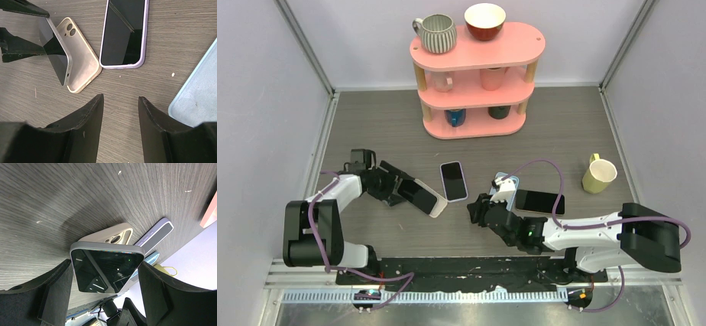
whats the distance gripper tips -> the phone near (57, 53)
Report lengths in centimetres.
14.9 cm
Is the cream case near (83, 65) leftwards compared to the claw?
Yep
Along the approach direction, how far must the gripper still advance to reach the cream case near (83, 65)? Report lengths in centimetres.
11.7 cm
